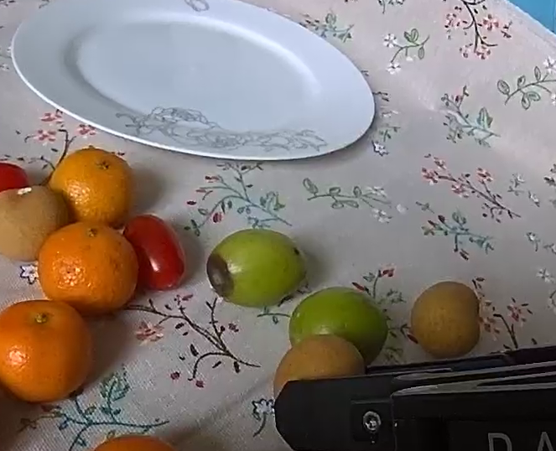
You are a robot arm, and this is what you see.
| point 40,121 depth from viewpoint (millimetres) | 287 |
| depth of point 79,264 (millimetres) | 192 |
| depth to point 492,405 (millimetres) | 85 |
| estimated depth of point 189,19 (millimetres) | 401 |
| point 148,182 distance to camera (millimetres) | 266 |
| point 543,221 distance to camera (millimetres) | 344 |
